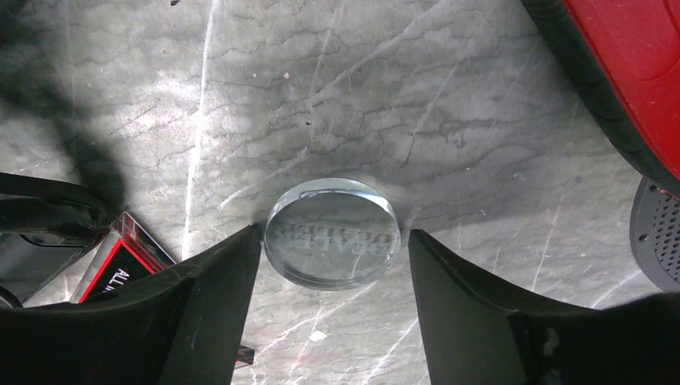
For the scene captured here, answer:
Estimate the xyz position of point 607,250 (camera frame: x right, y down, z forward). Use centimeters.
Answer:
(12.7, 2.9, 16.8)

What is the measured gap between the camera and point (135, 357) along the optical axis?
63 mm

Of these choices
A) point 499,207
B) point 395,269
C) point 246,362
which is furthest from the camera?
point 246,362

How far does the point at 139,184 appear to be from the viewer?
5.36 inches

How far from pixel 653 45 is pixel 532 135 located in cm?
4.3

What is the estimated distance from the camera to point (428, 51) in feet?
0.364

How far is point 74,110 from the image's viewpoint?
0.117 m

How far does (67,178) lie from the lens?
0.438ft

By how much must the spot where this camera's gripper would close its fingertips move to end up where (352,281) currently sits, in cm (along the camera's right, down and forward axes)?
(0.9, 2.6, 2.0)

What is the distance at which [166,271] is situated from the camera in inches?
3.69

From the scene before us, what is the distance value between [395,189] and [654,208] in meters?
0.114

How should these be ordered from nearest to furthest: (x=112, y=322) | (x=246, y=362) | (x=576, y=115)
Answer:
1. (x=112, y=322)
2. (x=576, y=115)
3. (x=246, y=362)

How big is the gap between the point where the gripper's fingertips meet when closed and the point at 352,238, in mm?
9

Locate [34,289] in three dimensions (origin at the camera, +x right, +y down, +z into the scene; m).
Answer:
(-0.131, 0.041, 0.144)

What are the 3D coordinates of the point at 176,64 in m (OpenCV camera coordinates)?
(-0.054, -0.040, 0.110)

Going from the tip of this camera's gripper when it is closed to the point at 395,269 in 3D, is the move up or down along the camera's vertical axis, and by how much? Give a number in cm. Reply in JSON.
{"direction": "down", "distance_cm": 1.9}

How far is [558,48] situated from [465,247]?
92mm

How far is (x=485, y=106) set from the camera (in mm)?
122

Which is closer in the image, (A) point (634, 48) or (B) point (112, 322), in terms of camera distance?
(B) point (112, 322)

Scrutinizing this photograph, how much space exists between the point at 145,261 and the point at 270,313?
0.225 feet

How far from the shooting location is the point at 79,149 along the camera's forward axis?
4.97 inches

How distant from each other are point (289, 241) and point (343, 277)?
0.034 metres

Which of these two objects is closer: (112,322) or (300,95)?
(112,322)

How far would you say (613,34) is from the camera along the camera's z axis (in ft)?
0.298

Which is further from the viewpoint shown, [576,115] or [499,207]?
[499,207]

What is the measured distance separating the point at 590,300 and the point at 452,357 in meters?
0.151

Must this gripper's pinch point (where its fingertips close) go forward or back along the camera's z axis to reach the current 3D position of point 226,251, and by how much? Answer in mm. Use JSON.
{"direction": "back", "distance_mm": 38}
